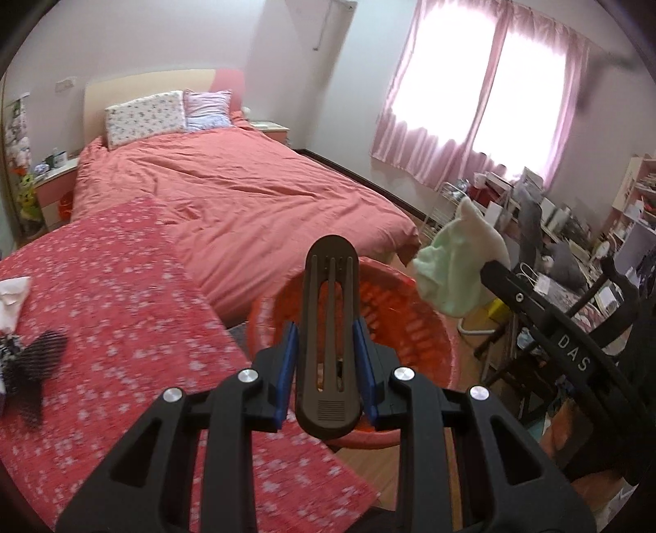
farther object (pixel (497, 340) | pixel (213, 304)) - Pixel (497, 340)
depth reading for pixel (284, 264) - 0.69 metres
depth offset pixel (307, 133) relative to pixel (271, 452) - 2.58 metres
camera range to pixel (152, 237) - 0.29 metres
